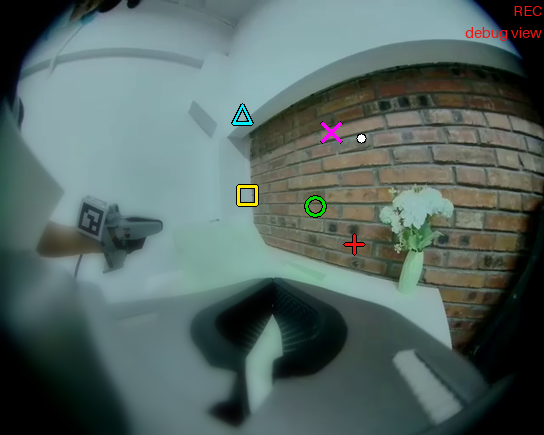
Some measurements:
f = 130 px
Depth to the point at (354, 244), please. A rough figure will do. I'd say 396 mm.
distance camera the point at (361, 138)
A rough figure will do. Looks like 329 mm.
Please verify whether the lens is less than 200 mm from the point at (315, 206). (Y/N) N
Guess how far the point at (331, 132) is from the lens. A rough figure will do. Maybe 399 mm.
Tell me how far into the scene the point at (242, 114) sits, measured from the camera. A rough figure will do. The depth is 524 mm.
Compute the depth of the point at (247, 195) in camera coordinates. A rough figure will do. Its depth is about 795 mm.
